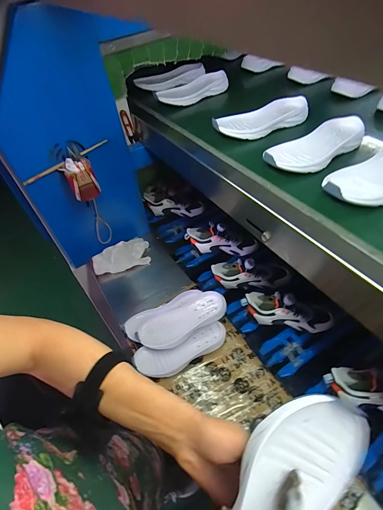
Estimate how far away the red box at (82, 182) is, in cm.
69.7
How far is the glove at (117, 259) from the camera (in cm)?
89.4
